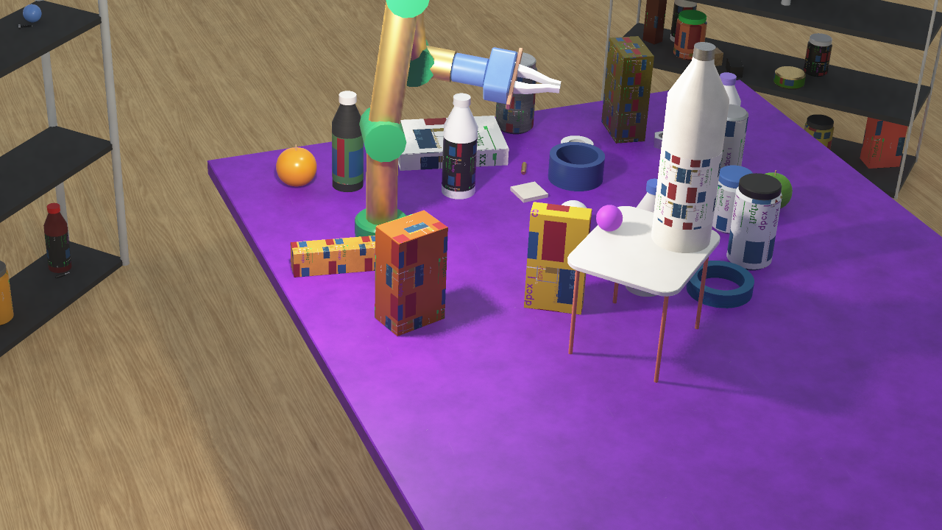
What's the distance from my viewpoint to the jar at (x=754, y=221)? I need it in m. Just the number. 2.58
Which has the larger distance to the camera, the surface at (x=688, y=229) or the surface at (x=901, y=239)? surface at (x=901, y=239)
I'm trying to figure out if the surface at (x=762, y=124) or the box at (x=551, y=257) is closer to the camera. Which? box at (x=551, y=257)
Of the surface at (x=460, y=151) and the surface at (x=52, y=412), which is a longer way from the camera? surface at (x=52, y=412)
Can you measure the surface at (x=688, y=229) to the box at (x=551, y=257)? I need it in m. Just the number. 0.24
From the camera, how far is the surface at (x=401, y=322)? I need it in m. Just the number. 2.42
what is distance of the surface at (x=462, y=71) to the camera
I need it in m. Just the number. 2.58
